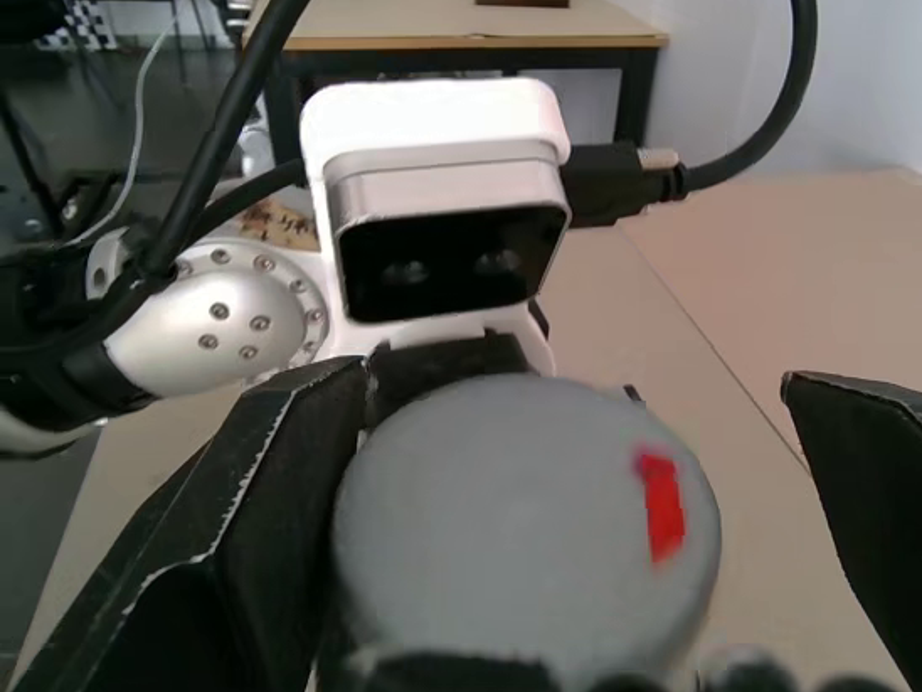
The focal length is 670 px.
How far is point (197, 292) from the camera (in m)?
0.198
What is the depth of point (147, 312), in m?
0.198
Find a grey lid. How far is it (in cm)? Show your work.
Position in the image: (492, 537)
Opposite edges: (345, 479), (714, 578)
Apparent size = sqrt((714 - 345)^2 + (578 - 479)^2) = 382 px
Real size ≈ 4.7 cm
Depth = focal length * real size / apparent size = 670 * 4.7 / 382 = 8.2 cm
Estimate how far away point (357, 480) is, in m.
0.085
